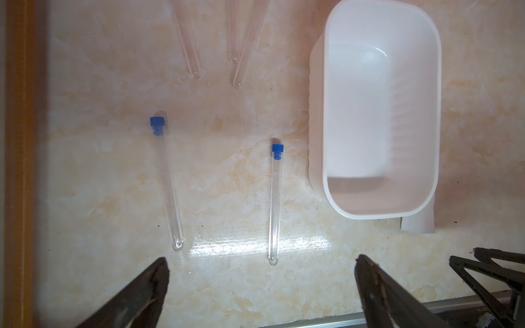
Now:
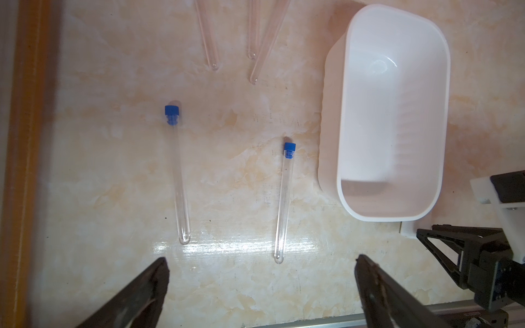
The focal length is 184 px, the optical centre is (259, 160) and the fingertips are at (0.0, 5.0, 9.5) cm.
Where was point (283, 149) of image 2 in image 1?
[272, 151]
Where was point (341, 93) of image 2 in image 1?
[322, 91]
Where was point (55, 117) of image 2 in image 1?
[49, 137]
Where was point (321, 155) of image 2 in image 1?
[310, 154]
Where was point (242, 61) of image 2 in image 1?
[225, 66]
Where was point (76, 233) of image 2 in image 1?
[75, 245]
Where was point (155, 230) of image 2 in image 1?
[149, 238]
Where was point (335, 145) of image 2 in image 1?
[320, 144]
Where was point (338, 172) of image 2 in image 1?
[325, 171]
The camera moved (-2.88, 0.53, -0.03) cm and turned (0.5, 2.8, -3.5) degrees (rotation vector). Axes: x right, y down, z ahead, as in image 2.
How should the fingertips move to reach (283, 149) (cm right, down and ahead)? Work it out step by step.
In image 1: (272, 151)
Lens distortion: small
Corrected for the turn = (272, 151) rotated by (-0.5, -2.8, 3.5) degrees = (263, 153)
Disparity in x = 263 − 283 = -20 px
Pixels from centre = 263 − 259 = 4 px
Depth = (focal length × move right − pixels from centre × move ahead) / disparity = (184 × (-2.88) − 4 × (-0.03)) / (-20) = (-529.92 − (-0.12)) / (-20) = -529.8 / (-20) = 26.5 cm
Right of the camera ≈ 3.6 cm
Down from the camera ≈ -1.5 cm
Offset = (right, down, depth) − fingertips = (3.6, -1.5, 26.5) − (0.0, 5.0, 9.5) = (3.6, -6.5, 17.0) cm
Between the fingers? no
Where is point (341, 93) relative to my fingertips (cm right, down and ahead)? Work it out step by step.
In image 1: (322, 91)
Lens distortion: small
Corrected for the turn = (322, 91) rotated by (-0.5, -2.8, 3.5) degrees = (316, 98)
Disparity in x = 316 − 341 = -25 px
Pixels from centre = 316 − 259 = 57 px
Depth = (focal length × move right − pixels from centre × move ahead) / disparity = (184 × (-2.88) − 57 × (-0.03)) / (-25) = (-529.92 − (-1.71)) / (-25) = -528.21 / (-25) = 21.1 cm
Right of the camera ≈ 9.5 cm
Down from the camera ≈ -7.3 cm
Offset = (right, down, depth) − fingertips = (9.5, -7.3, 21.1) − (0.0, 5.0, 9.5) = (9.5, -12.3, 11.6) cm
Between the fingers? no
